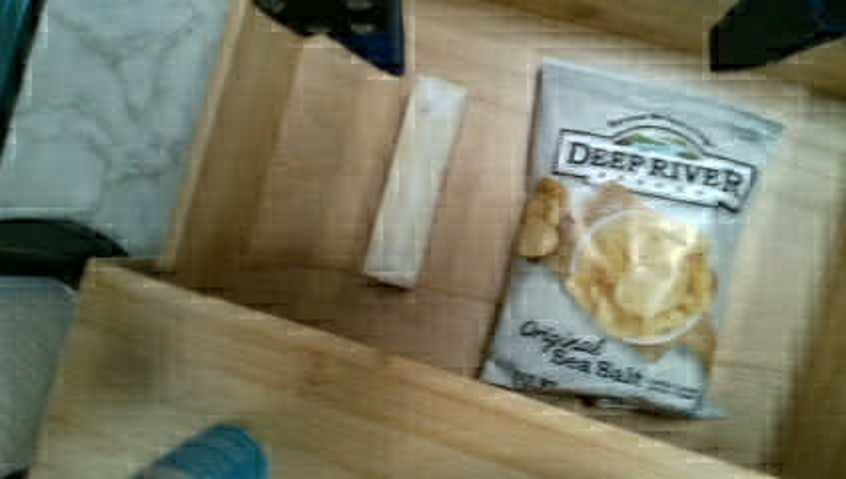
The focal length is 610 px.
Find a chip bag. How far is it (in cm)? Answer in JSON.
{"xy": [651, 154], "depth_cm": 33.3}
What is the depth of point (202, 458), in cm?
24.9
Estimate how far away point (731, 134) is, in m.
0.336
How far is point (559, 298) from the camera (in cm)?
33.2
